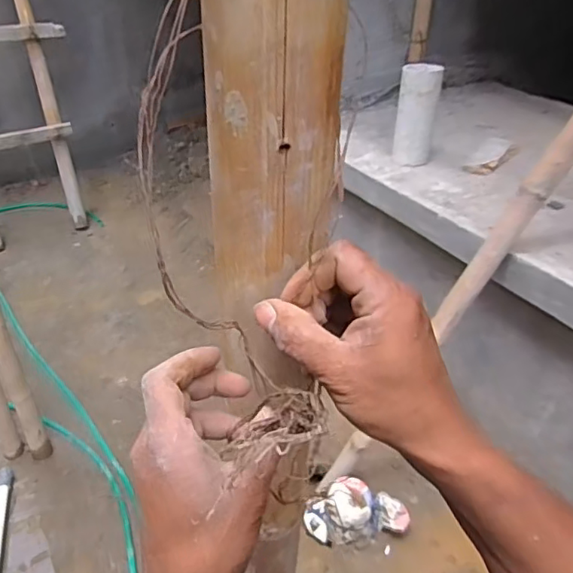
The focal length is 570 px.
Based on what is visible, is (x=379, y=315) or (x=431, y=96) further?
(x=431, y=96)

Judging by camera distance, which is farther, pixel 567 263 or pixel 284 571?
pixel 567 263

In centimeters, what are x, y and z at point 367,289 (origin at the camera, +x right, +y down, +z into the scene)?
(3.8, 0.3, 28.6)

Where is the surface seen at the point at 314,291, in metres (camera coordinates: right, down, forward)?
(0.013, 0.004, 0.305)

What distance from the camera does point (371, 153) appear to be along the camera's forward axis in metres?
1.91

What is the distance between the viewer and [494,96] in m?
2.37

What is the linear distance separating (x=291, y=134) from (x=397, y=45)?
2115mm

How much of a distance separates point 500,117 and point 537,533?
6.893ft

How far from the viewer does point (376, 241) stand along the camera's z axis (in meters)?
1.88

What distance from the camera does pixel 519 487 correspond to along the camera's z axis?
0.29 m

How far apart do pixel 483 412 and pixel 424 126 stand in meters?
0.85

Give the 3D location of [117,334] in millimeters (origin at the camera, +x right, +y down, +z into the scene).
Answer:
(-760, 223, 2458)

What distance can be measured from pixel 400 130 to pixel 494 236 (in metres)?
0.61

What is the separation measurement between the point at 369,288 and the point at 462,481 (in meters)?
0.11

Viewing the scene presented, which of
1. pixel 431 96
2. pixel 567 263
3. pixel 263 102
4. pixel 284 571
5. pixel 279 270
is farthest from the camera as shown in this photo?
pixel 431 96

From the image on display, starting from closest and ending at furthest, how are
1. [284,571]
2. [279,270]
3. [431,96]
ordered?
[279,270], [284,571], [431,96]

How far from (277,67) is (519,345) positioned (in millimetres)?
1391

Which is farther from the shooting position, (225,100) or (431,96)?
(431,96)

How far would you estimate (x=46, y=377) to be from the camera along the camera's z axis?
7.287ft

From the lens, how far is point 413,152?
1815 millimetres

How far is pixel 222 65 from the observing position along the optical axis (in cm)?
26.8

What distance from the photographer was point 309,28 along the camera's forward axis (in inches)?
10.06

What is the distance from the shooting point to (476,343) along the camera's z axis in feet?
5.08
